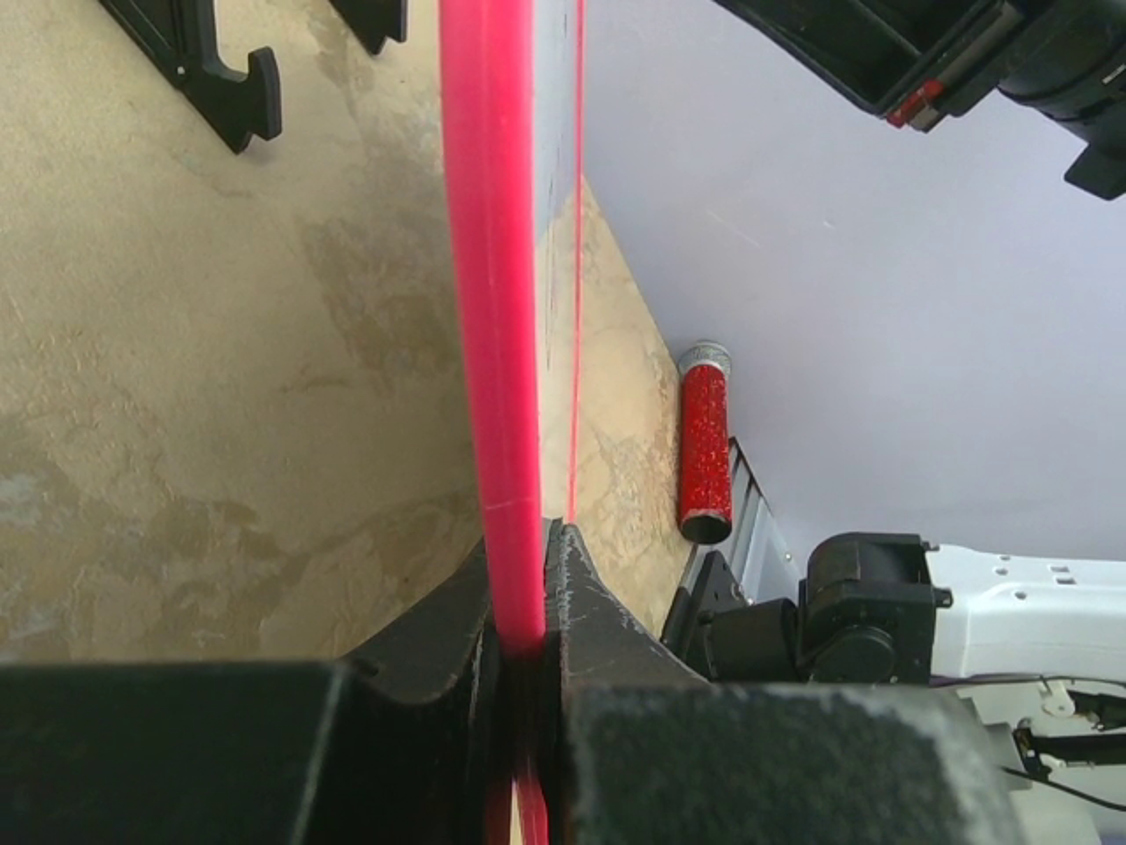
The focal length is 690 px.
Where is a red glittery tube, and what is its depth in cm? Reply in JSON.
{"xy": [706, 365], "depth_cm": 64.6}
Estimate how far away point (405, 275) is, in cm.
33.7
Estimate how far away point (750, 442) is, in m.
0.714
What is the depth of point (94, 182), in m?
0.213
